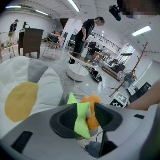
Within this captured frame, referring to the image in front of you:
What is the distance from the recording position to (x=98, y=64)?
10.307ft

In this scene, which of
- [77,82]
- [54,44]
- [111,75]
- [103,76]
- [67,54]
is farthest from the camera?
[111,75]

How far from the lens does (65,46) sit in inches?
130.50

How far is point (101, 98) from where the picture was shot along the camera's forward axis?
86.3 cm

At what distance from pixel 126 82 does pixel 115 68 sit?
5.332 ft

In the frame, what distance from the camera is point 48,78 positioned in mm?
466

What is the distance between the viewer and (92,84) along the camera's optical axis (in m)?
1.109

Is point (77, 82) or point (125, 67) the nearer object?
point (77, 82)

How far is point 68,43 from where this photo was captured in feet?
10.742

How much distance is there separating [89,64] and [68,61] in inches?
46.16

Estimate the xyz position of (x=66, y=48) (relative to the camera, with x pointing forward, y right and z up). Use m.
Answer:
(3.382, -1.112, 2.492)

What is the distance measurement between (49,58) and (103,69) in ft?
8.851

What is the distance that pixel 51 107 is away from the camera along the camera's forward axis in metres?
0.310

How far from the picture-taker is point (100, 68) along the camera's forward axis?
274.5cm

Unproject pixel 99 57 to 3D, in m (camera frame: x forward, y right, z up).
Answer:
(2.637, 1.224, 1.467)

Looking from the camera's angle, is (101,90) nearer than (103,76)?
Yes

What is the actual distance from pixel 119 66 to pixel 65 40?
4.640 m

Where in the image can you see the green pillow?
(80,120)
